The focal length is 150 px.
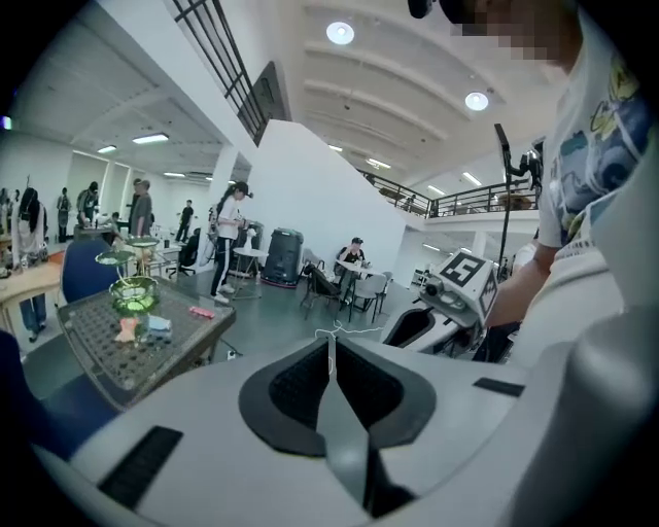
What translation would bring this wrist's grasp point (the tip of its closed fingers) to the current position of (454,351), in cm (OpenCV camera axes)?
(18.2, 8.6, 7.5)

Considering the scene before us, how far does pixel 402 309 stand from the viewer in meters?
0.230

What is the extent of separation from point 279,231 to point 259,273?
889 millimetres

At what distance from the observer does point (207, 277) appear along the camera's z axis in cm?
234.2

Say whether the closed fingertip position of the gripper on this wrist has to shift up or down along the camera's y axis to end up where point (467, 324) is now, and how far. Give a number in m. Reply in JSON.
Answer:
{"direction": "down", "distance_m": 0.025}

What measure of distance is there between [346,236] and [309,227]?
2.830 ft

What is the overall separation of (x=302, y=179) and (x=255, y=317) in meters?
2.980

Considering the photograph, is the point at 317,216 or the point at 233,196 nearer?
the point at 233,196

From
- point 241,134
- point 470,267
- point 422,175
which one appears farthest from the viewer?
point 422,175

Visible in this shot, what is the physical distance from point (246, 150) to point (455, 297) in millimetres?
3948

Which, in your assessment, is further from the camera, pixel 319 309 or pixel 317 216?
pixel 317 216

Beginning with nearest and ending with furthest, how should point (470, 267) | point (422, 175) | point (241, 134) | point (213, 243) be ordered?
point (470, 267)
point (213, 243)
point (241, 134)
point (422, 175)

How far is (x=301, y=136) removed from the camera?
305.4cm

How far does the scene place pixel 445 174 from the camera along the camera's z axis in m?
5.046

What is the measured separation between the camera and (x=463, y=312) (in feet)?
0.533

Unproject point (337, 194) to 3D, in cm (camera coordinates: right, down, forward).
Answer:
(11.7, -155.1, 337.9)

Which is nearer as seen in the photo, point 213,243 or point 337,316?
point 213,243

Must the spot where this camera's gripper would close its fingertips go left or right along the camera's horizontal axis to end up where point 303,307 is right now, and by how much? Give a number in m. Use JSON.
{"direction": "left", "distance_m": 0.459}

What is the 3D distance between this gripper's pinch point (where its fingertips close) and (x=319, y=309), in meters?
2.443

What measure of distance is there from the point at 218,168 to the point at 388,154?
7.101 meters

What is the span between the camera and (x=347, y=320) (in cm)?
230.1

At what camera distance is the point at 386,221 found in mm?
3592

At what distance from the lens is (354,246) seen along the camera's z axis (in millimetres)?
3057

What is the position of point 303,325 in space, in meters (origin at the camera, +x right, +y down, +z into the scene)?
(-0.365, 0.813, 1.875)

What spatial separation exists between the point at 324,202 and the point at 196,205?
16.862 feet

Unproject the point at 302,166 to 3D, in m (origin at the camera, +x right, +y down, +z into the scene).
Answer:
(-0.681, -2.190, 3.199)

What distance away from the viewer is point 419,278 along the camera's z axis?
6.109 m
